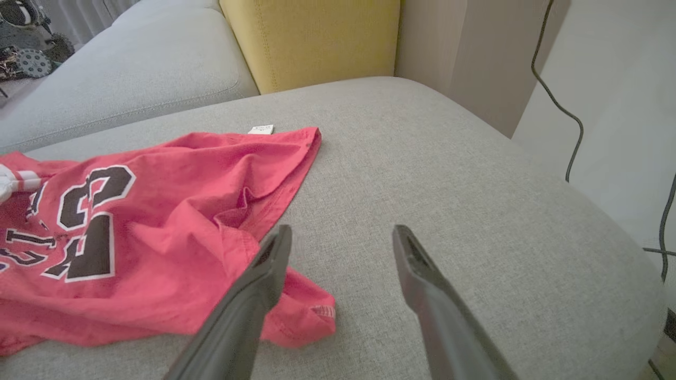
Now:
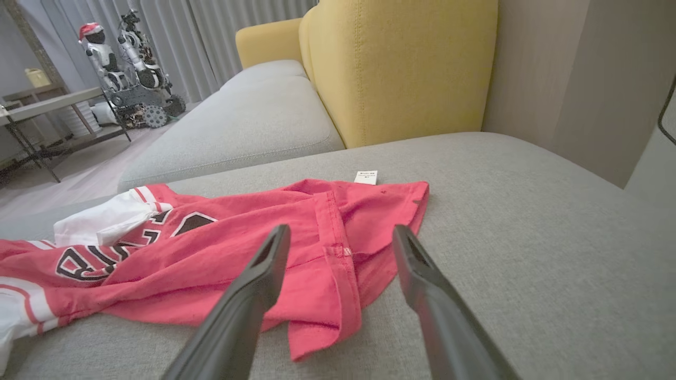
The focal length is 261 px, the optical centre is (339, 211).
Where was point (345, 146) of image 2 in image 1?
[258, 92]
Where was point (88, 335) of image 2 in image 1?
out of view
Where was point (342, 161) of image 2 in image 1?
[241, 110]
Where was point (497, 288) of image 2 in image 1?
[363, 225]
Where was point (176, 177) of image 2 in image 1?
[58, 139]
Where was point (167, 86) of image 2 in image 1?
[43, 23]
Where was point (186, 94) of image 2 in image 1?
[72, 32]
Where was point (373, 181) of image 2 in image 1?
[268, 132]
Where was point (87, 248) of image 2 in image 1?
out of view
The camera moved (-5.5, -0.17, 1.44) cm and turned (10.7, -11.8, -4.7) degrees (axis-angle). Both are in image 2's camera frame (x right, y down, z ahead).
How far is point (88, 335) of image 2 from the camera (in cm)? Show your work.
Same point in image 1: out of view, so can't triangulate
Estimated depth ≈ 19.6 cm
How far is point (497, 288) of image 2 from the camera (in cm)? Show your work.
Same point in image 1: (363, 225)
Lens distortion: small
Corrected for the turn = (363, 225) rotated by (-10.7, 11.8, 4.7) degrees = (417, 281)
Parallax in x = 417 - 497 = -80 px
Pixels from centre = 417 - 339 = 78 px
Depth = (focal length × move right - pixels from centre × move ahead) / parallax = (261 × (-5.5) - 78 × 1.44) / (-80) = (-1435.5 - 112.32) / (-80) = -1547.82 / (-80) = 19.3 cm
